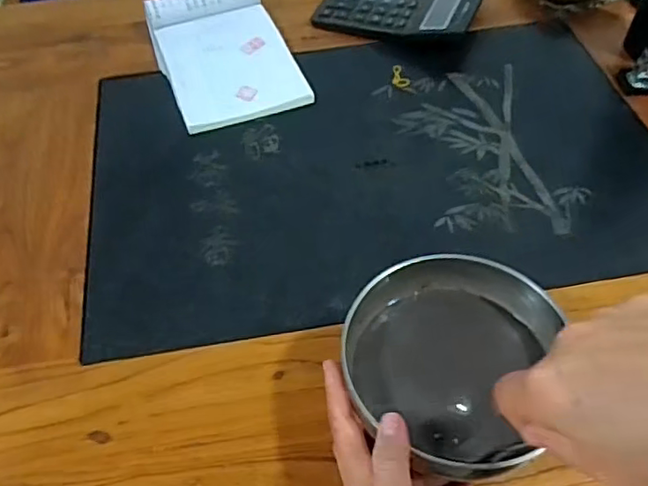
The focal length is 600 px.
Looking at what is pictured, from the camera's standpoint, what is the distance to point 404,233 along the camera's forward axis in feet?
1.954

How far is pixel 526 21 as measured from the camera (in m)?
0.823

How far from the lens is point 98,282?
546mm

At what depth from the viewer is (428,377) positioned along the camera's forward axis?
0.431 m

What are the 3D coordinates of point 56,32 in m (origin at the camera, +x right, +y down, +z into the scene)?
(-0.388, -0.305, 0.865)

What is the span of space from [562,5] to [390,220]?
43.6 centimetres

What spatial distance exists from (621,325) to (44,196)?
0.564 meters

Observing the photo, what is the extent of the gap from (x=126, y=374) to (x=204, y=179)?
0.236m

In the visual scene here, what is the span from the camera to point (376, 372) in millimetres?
432

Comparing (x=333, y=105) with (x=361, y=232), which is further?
(x=333, y=105)

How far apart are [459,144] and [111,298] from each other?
0.402m

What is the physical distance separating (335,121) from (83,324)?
356mm

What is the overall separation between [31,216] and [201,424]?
0.979 feet

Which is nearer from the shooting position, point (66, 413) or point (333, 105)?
point (66, 413)

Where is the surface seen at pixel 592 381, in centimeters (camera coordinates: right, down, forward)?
(10.5, 5.4, 23.5)

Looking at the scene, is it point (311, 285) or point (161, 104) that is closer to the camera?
point (311, 285)

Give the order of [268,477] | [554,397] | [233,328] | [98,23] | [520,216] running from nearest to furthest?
1. [554,397]
2. [268,477]
3. [233,328]
4. [520,216]
5. [98,23]

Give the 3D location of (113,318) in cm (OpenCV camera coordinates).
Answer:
(-18.8, 6.8, 52.5)

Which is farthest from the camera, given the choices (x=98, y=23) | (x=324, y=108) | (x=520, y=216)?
(x=98, y=23)

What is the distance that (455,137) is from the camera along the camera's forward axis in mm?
681

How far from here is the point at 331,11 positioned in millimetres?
812

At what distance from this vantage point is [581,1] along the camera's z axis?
80.4 cm

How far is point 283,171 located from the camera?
647 mm
